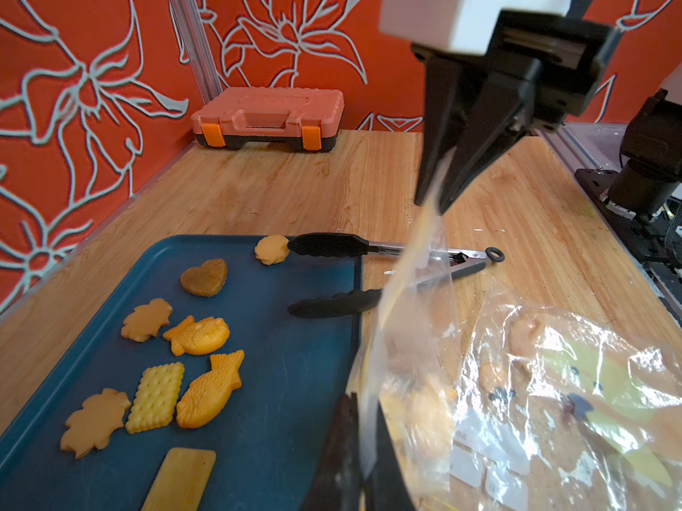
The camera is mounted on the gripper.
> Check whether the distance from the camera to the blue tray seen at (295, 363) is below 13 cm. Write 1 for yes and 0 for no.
0
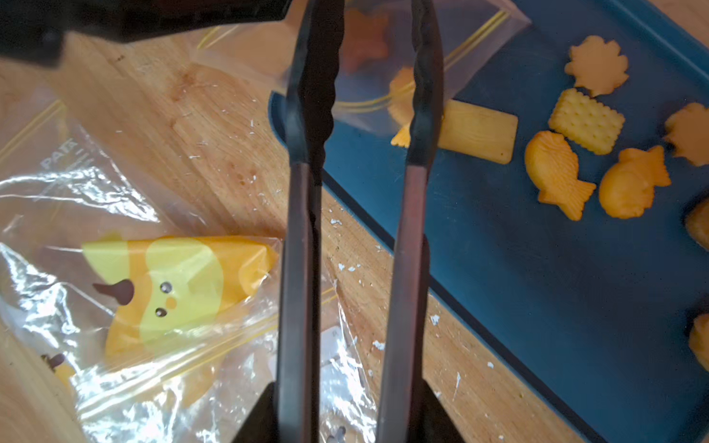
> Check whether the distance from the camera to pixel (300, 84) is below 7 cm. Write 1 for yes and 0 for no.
0
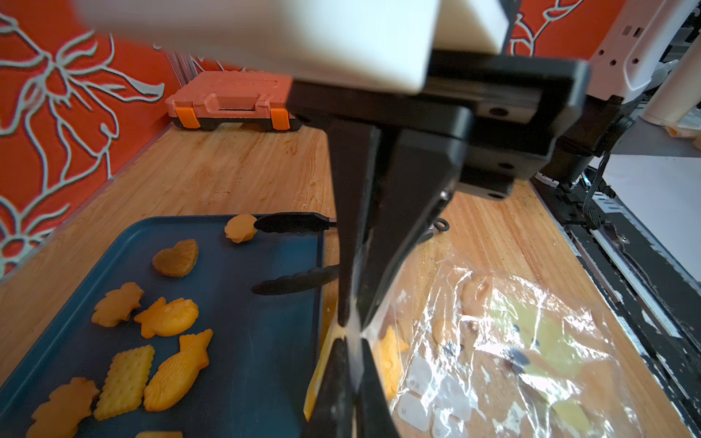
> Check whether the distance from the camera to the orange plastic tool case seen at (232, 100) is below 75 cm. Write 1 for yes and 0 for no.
1
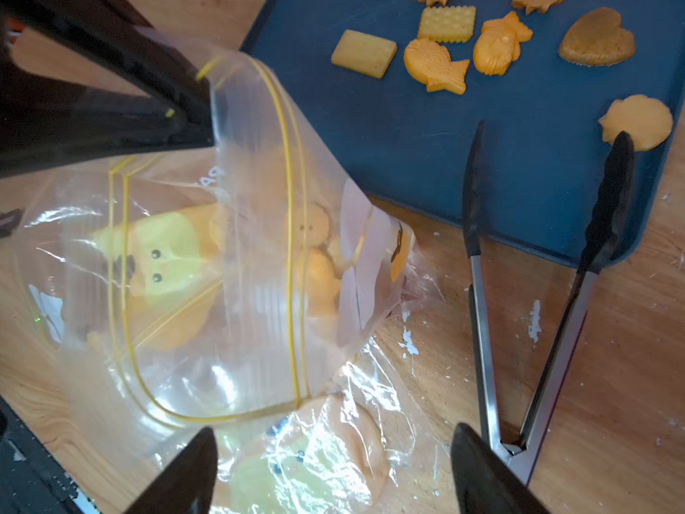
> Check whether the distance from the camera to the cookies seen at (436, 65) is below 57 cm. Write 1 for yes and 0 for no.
1
